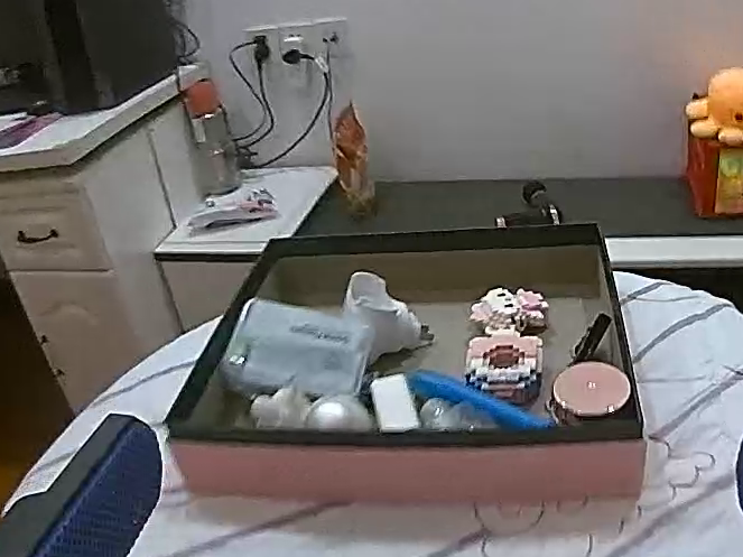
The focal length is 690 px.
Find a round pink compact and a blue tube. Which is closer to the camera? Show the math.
Round pink compact: at (590, 391), depth ≈ 37.5 cm
Blue tube: at (475, 397), depth ≈ 42.4 cm
Comparison: 37.5 < 42.4
Answer: round pink compact
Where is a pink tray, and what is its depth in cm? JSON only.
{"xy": [414, 477], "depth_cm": 37.2}
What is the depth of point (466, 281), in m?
0.575
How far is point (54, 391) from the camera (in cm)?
163.9
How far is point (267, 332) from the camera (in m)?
0.443
